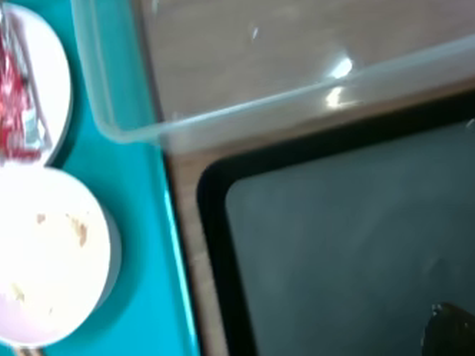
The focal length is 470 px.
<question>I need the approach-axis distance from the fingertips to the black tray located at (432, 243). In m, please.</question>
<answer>0.172 m.</answer>
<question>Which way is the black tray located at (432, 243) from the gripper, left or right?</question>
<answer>Right.</answer>
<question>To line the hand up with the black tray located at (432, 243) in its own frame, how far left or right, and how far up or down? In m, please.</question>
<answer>Right by 0.147 m, down by 0.101 m.</answer>
